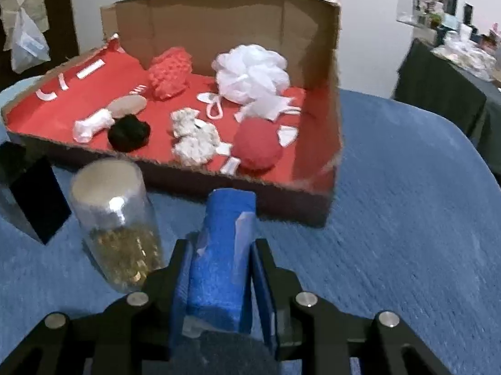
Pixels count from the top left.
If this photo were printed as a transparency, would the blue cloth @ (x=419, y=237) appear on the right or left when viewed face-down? left
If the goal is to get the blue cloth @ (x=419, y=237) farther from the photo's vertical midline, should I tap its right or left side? left
